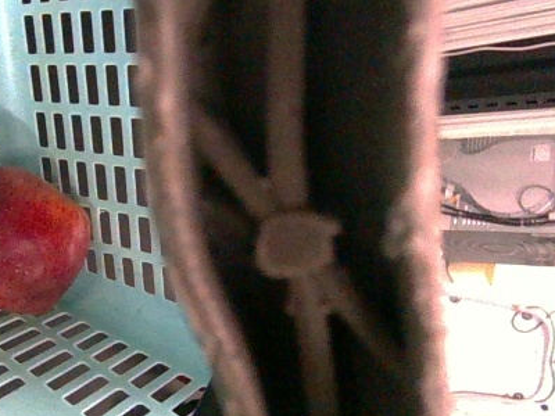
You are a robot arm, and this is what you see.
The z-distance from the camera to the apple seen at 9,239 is 25.9cm.
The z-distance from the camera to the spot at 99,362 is 28.4cm.
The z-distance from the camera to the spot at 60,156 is 30.5cm.
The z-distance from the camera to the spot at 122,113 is 27.8cm.
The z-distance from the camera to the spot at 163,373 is 28.1cm.
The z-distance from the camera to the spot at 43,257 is 27.0cm.
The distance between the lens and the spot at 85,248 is 29.7cm.
